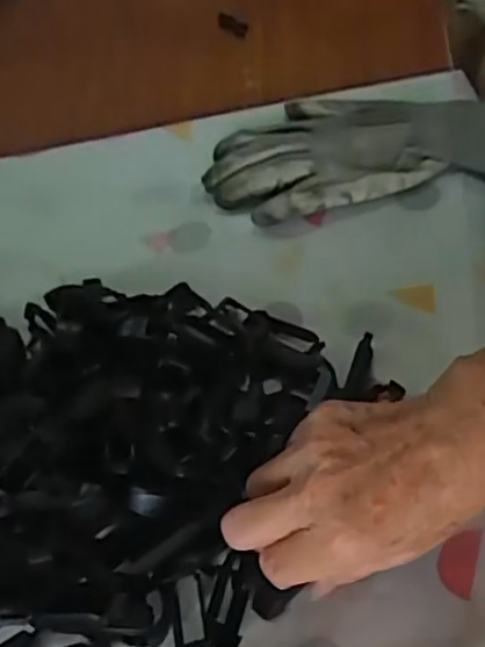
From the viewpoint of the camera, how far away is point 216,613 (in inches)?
13.75

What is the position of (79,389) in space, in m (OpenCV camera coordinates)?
(-0.086, 0.038, 0.403)

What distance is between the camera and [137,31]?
2.680 ft

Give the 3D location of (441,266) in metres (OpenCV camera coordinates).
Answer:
(0.133, -0.037, 0.470)

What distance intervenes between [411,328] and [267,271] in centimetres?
10.7

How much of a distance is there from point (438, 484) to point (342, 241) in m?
0.24

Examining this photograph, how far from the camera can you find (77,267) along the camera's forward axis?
1.777 feet

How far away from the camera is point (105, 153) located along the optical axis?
1.953 ft

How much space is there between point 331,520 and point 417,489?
4.0cm

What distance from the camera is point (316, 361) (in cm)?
43.3

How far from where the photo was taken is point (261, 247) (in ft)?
1.68

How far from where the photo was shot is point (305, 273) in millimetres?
487

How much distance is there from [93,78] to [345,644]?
0.58 meters

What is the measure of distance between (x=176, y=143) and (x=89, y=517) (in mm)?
328

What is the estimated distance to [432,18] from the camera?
0.79 meters

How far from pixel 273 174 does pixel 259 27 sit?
28.0 centimetres

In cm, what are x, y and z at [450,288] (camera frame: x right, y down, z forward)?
(13.7, -2.3, 46.0)

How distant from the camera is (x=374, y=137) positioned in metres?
0.54
